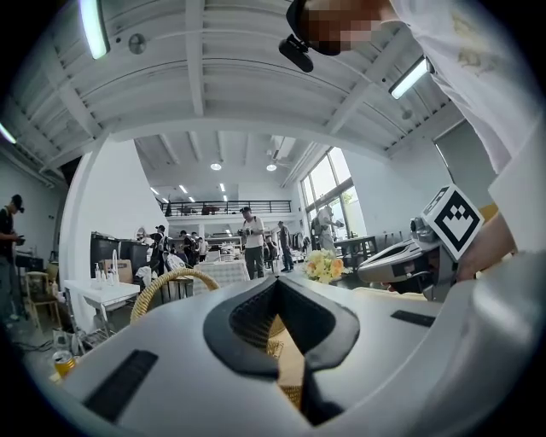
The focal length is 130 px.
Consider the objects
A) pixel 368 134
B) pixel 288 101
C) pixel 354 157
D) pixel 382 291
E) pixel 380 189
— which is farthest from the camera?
pixel 354 157

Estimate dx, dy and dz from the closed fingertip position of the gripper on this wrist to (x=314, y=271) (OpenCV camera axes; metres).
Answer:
(0.148, 0.171, 0.372)

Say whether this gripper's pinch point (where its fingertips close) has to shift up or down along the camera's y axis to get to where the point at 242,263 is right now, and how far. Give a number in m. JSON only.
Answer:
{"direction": "down", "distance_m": 0.532}

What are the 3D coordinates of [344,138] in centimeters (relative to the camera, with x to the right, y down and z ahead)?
(120.6, -136.3, 190.7)

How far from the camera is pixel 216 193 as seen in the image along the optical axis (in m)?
5.883

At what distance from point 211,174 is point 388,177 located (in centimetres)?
649.7

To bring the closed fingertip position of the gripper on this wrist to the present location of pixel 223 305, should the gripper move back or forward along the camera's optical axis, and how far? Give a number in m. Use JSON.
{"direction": "back", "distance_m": 0.049}

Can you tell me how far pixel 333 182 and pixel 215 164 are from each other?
16.346 feet

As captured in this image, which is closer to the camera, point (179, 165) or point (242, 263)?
point (242, 263)

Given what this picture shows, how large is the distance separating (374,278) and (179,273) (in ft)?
0.852

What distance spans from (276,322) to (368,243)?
3.052 m

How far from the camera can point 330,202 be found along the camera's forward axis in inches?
195.42

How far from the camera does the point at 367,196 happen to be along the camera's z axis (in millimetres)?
3138

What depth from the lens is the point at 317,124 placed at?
1.764 meters

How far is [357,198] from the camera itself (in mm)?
3795

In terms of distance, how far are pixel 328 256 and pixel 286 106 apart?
1.980m

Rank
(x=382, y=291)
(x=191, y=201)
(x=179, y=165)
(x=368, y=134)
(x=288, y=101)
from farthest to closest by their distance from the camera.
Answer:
(x=191, y=201) > (x=179, y=165) > (x=368, y=134) > (x=288, y=101) > (x=382, y=291)

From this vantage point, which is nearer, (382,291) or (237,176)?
(382,291)

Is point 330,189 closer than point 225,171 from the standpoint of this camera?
Yes

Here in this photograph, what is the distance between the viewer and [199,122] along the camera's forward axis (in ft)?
4.106

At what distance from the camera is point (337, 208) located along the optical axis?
15.252ft

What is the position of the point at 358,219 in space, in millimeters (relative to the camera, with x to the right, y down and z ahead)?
(2714, 121, 3778)

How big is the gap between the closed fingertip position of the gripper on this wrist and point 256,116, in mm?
1930

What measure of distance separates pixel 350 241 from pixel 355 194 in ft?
7.393

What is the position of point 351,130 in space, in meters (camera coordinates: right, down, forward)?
(1.449, -1.636, 1.966)

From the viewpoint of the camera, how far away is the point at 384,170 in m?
2.595

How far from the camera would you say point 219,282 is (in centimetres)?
136.5
